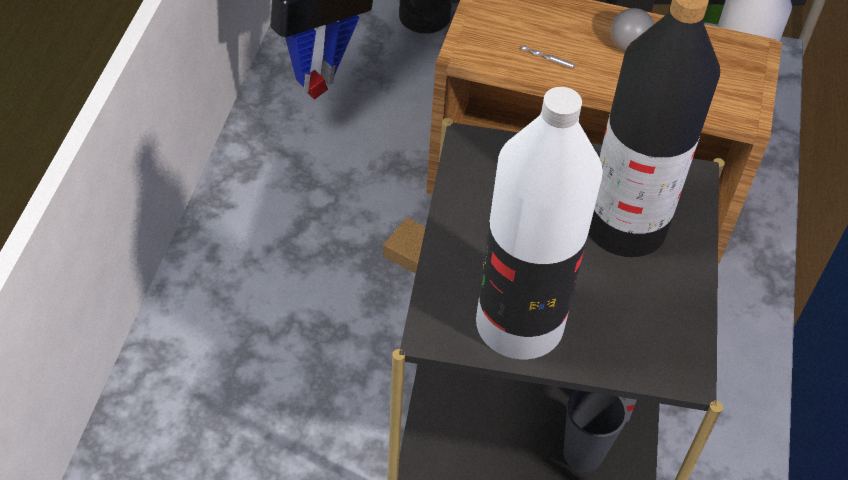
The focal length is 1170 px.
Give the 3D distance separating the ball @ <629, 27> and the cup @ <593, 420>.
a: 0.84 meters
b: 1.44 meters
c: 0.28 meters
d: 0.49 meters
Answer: d
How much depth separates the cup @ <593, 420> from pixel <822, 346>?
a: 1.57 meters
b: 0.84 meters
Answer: b
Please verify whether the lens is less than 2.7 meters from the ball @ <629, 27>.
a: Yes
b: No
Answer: a
